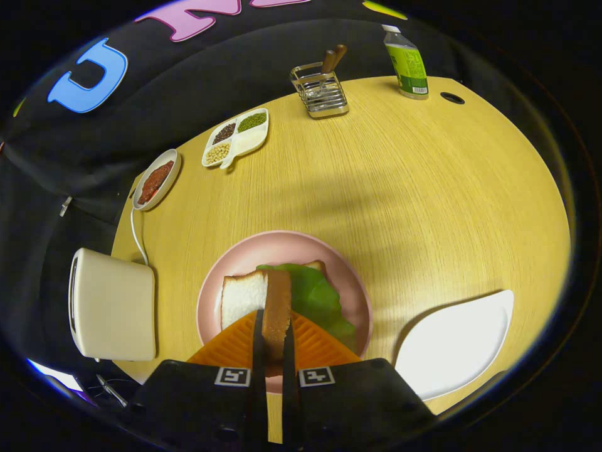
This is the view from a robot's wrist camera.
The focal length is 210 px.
Pixel (195, 322) sits 9.4 inches from the camera.
Relative to the camera, pixel (269, 83) sits at a depth of 15.7 inches.
Between pixel (302, 361) and pixel (288, 139), the greater distance from the camera belongs to pixel (288, 139).
Pixel (251, 107) has a depth from the camera of 18.6 inches.
